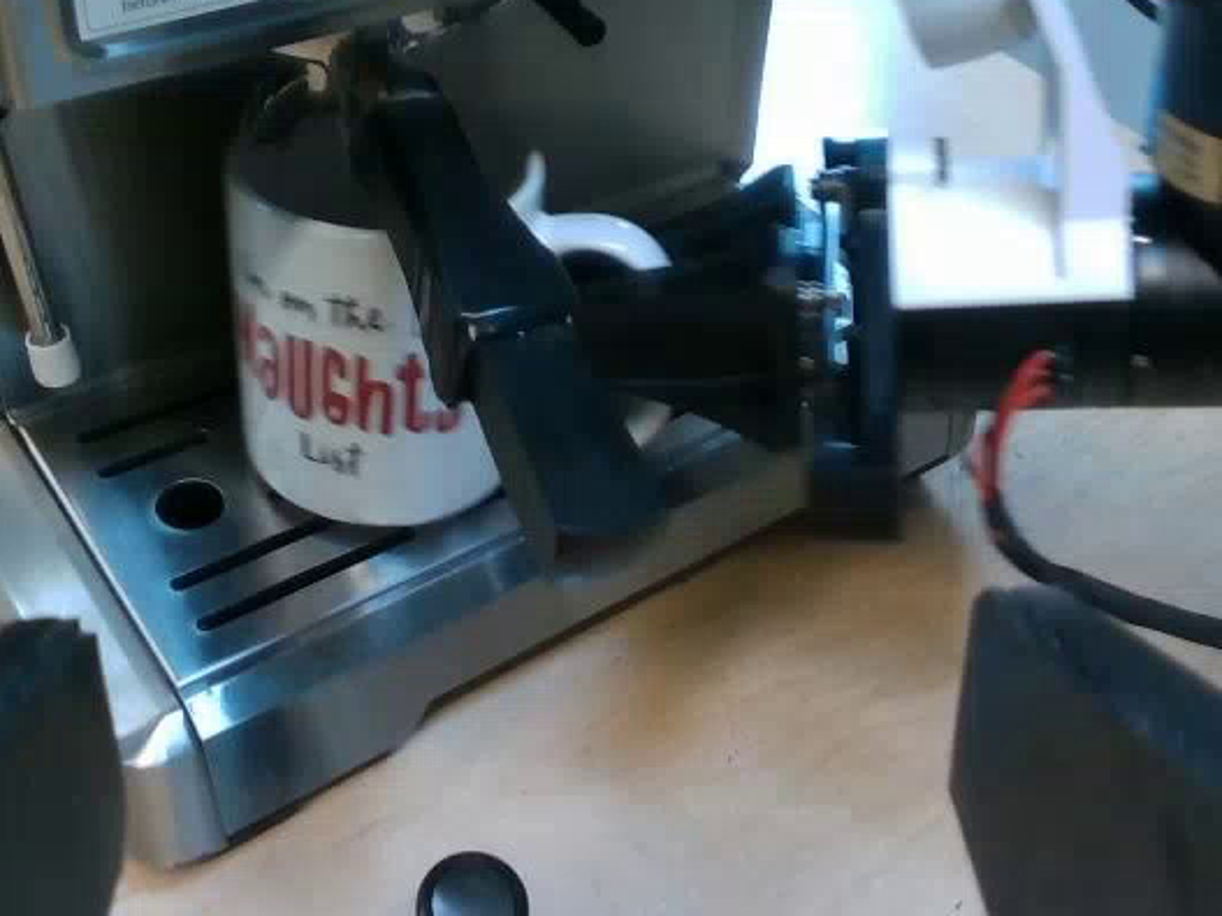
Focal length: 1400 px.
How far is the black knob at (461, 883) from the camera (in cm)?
31.1
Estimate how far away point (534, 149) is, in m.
0.47
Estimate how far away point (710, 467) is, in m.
0.43
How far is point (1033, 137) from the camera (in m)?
0.69
